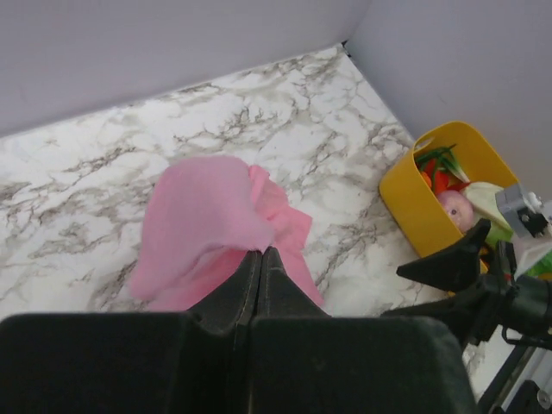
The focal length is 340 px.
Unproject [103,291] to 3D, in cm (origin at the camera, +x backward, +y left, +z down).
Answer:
(-41.9, 21.9, 10.0)

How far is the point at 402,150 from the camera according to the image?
0.71m

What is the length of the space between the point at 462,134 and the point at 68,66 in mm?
650

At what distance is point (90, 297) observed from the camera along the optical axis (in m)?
0.41

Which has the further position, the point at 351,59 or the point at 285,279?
the point at 351,59

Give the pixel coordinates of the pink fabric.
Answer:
[203,216]

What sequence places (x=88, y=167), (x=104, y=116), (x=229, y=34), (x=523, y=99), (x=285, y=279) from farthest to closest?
(x=523, y=99) > (x=229, y=34) > (x=104, y=116) > (x=88, y=167) > (x=285, y=279)

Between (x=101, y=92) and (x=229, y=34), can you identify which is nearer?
(x=101, y=92)

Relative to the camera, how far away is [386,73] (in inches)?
30.30

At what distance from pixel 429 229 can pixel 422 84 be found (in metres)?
0.35

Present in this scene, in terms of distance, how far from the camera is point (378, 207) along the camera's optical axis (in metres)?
0.63

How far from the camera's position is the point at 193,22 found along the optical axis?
0.47 meters

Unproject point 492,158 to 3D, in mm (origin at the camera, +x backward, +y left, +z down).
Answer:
(-625, -401, -99)

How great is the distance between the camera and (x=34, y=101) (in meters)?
0.43

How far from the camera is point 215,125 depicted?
571mm

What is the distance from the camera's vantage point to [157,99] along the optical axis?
551 mm

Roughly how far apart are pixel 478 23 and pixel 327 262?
0.50 metres

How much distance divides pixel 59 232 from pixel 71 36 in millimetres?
236
